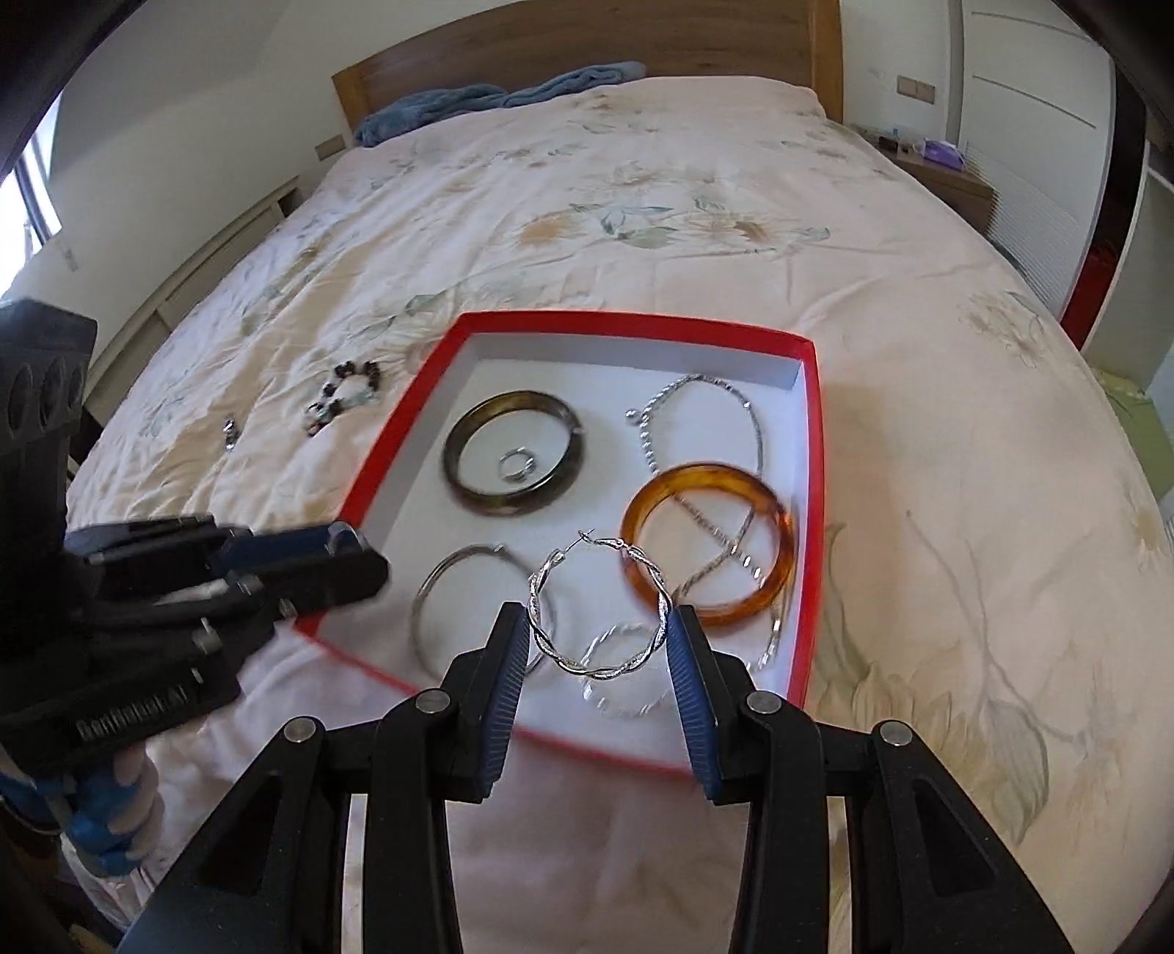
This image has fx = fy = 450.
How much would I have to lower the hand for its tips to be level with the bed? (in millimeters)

52

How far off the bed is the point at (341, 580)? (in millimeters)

80

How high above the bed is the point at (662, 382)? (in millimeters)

0

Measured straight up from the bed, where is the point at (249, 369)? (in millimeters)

23

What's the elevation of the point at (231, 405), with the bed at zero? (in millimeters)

15

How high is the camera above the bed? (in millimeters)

179

